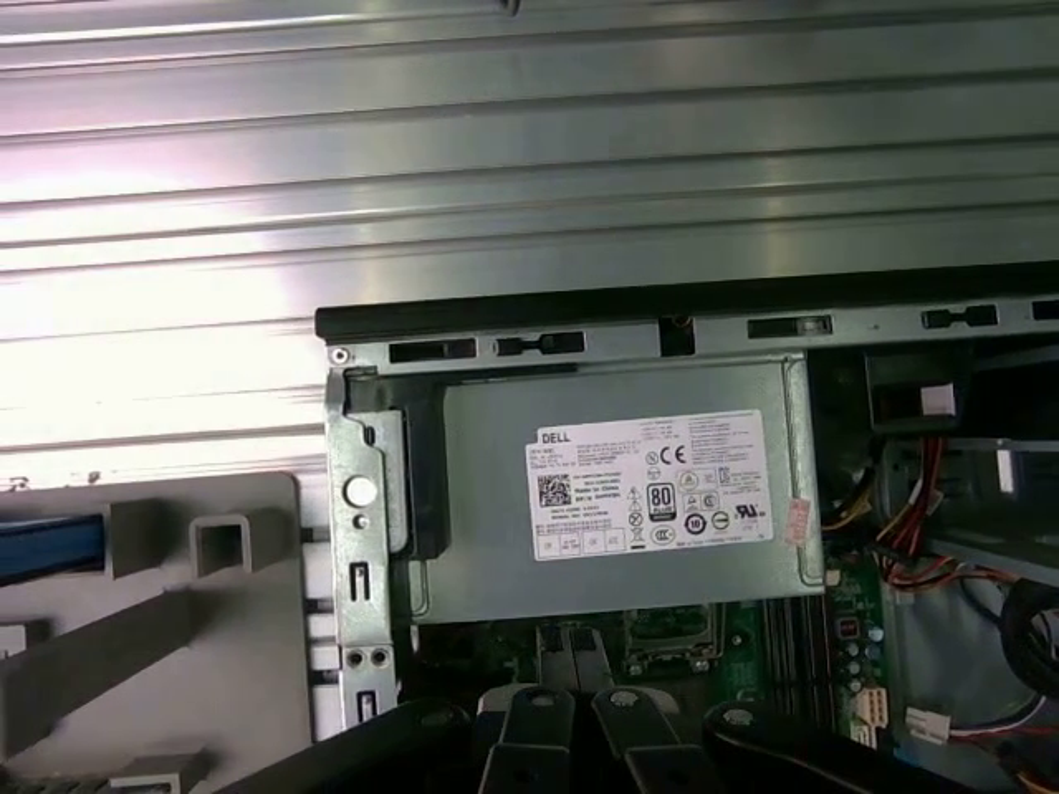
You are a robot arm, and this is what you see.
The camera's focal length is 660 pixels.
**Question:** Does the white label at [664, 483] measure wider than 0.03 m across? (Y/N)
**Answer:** Y.

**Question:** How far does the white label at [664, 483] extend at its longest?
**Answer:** Roughly 0.077 m.

